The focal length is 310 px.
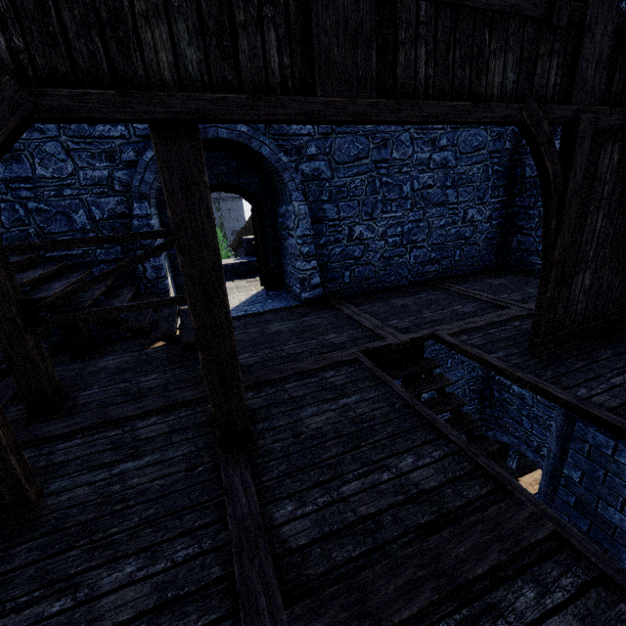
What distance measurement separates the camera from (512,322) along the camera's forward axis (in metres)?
5.84

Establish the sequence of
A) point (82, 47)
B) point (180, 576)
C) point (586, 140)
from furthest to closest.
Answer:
point (586, 140) → point (180, 576) → point (82, 47)

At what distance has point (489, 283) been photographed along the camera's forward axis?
8258mm

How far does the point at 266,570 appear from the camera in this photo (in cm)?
216

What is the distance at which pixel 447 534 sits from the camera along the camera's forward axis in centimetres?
230

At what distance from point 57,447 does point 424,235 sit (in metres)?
8.43

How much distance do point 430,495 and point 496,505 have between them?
486mm

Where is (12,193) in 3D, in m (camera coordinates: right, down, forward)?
(-5.06, -2.01, 5.26)

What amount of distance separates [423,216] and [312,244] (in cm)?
325

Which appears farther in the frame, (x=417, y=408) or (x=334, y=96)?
(x=417, y=408)

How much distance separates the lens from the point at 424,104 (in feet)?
9.30

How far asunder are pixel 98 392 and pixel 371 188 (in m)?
6.79

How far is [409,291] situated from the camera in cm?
811

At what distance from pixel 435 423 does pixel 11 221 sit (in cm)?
733

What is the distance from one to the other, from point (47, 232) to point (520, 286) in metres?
10.2

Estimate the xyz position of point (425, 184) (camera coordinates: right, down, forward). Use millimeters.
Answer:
(2876, -3275, 7969)

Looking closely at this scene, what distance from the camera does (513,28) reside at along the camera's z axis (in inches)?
117

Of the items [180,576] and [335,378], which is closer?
[180,576]

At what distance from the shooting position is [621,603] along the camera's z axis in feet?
6.17

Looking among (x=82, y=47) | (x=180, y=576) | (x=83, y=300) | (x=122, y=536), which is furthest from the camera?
(x=83, y=300)

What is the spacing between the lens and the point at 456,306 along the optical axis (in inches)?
269

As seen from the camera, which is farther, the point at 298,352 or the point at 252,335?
the point at 252,335

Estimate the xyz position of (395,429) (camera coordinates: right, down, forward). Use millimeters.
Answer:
(898, 1270, 3400)
